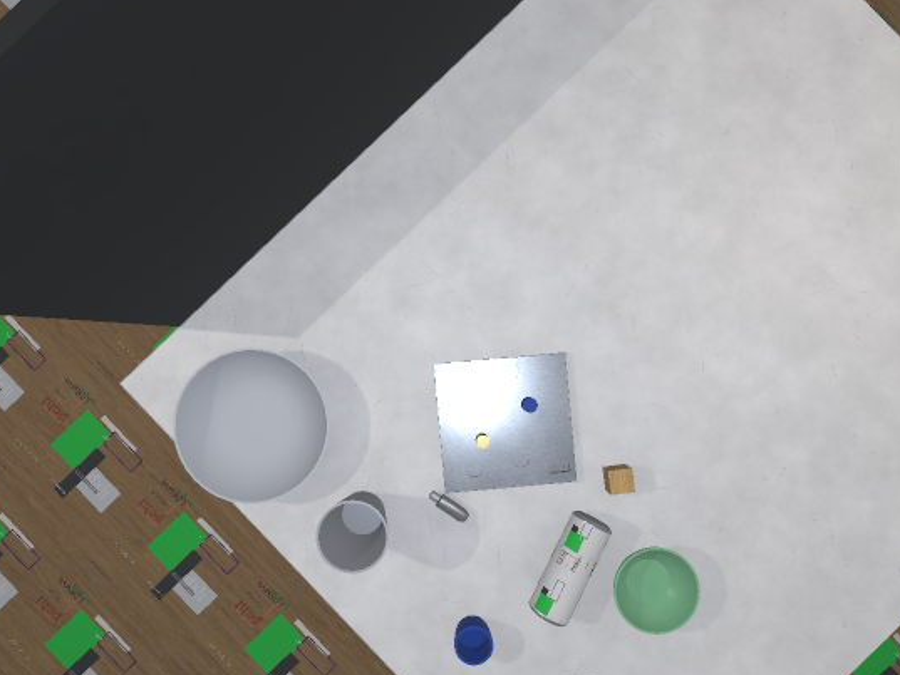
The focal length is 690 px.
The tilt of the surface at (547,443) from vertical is 90 deg.
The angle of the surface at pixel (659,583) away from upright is 89 deg.
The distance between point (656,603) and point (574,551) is 14.6 cm.
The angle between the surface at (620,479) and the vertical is 89 deg.
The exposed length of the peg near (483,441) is 2.2 cm.
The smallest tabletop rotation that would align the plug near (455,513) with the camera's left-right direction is 34 deg.
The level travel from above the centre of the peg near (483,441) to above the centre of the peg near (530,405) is 7.5 cm.
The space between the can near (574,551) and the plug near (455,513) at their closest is 11.4 cm.
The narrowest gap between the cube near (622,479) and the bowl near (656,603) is 6.9 cm.
